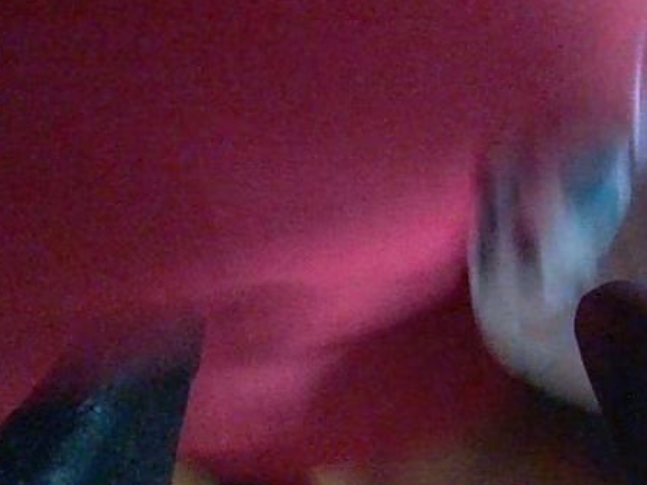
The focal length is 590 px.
Operator: At what distance from the camera does the spot at (636,403) appear?
Robot: About 0.082 m from the camera.
Operator: Report the depth value at the spot at (637,400).
Robot: It's about 0.082 m away.
Operator: Distance of the spot at (637,351) from camera < 0.2 m?
Robot: yes
Operator: Based on this photo, what's the distance between the spot at (637,400) and the spot at (600,326)?
Robot: Close to 0.015 m.
Operator: Compute the depth of the spot at (600,326) in camera coordinates.
Robot: The spot at (600,326) sits about 0.094 m away.
